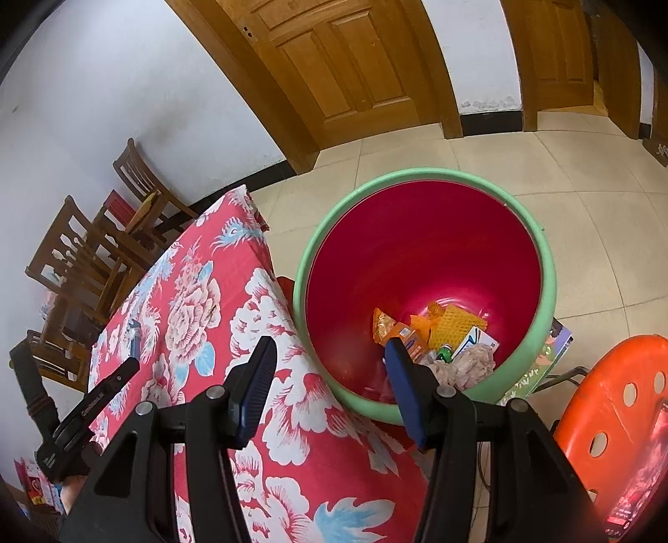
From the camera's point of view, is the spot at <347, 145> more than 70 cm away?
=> yes
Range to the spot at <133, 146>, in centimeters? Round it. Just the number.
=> 123
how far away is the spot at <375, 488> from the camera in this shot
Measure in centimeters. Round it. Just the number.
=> 11
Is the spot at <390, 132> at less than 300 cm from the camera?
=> yes
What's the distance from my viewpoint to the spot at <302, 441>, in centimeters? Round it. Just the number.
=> 14
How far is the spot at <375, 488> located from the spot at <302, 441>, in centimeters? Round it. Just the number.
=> 6
